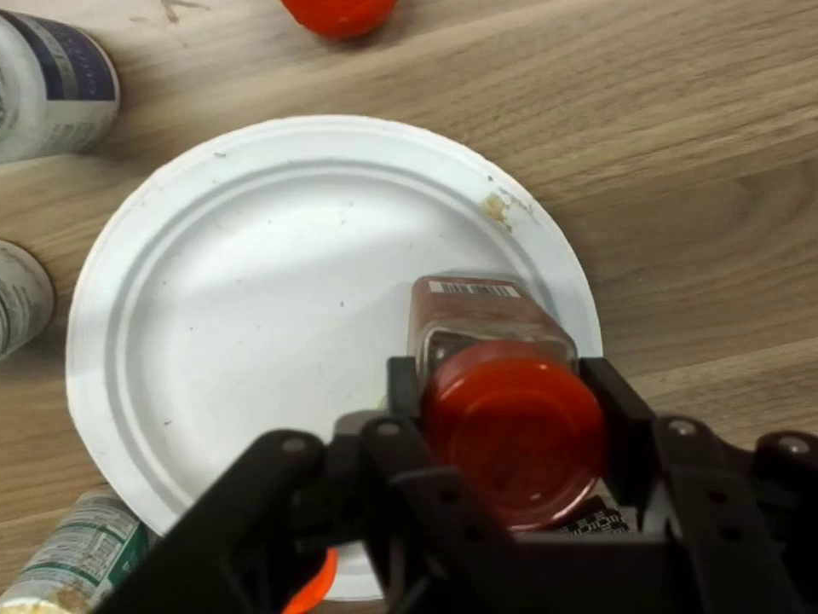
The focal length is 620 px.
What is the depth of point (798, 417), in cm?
28.1
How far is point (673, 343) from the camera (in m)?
0.27
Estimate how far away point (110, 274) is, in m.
0.24
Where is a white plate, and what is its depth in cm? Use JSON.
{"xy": [263, 252], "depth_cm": 25.6}
